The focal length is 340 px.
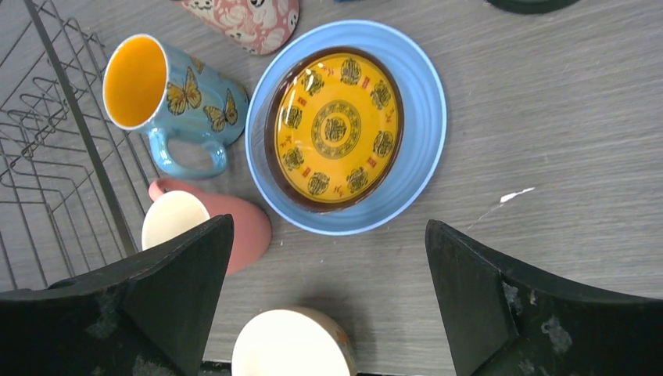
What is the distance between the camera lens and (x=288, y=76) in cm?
33.8

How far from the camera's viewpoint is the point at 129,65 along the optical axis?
0.321 m

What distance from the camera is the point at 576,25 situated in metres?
0.264

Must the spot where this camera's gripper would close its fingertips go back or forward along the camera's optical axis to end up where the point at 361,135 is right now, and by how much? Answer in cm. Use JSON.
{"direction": "forward", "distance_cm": 15.3}

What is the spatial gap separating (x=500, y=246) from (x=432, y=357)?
0.374ft

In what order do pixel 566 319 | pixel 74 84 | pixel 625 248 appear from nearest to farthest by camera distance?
pixel 566 319, pixel 625 248, pixel 74 84

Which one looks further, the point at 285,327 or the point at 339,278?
the point at 339,278

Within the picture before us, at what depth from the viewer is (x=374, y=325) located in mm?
316

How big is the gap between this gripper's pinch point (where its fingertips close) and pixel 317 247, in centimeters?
19.8

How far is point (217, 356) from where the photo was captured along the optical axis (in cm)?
38.5

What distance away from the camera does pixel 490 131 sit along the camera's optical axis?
11.19 inches

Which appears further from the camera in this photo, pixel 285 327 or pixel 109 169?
pixel 109 169

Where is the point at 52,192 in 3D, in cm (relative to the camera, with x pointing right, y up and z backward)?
(-43.6, -0.5, -52.0)

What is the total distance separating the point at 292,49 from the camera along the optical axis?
33.4 cm

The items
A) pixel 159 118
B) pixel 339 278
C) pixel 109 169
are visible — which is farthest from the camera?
pixel 109 169

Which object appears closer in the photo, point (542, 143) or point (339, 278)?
point (542, 143)

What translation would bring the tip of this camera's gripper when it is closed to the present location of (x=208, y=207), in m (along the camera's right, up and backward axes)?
(-0.099, 0.001, -0.127)

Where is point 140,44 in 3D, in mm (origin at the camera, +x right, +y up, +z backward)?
(-174, 130, -302)

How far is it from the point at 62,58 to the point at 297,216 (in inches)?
19.45

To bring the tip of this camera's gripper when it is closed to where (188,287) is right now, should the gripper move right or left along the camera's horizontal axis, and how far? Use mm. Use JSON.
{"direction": "left", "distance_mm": 43}

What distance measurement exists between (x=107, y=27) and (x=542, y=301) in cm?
61.6

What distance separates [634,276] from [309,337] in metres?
0.252

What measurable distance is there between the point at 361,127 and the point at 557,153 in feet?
0.522

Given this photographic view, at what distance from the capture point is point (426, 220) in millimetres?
302

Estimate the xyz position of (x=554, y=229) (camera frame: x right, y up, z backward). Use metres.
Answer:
(0.174, -0.032, -0.264)

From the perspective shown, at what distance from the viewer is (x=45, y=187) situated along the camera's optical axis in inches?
20.77

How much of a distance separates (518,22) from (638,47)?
0.085m
